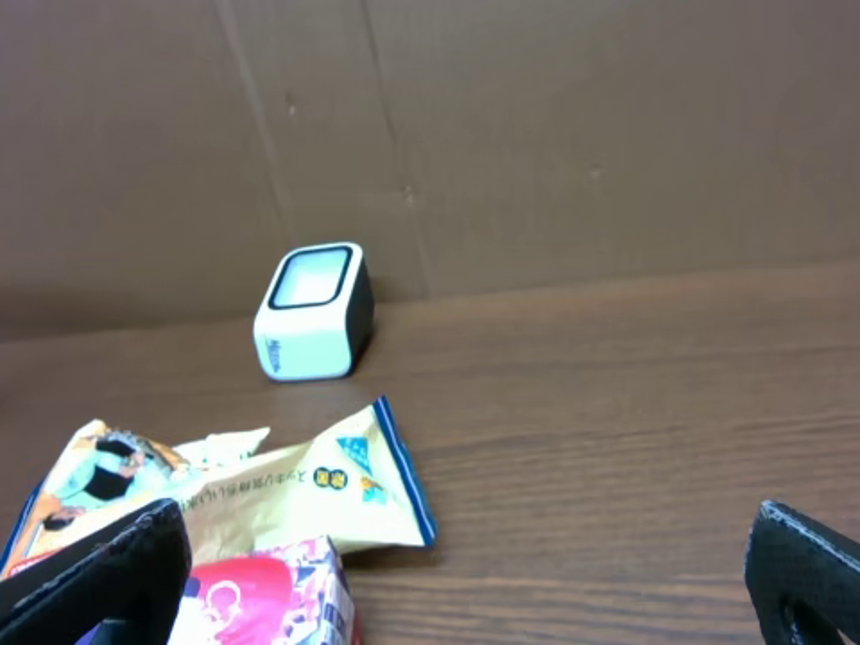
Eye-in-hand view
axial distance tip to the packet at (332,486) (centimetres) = 17.4
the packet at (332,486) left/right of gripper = left
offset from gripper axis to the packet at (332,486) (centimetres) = left: 7.2, then down: 13.9
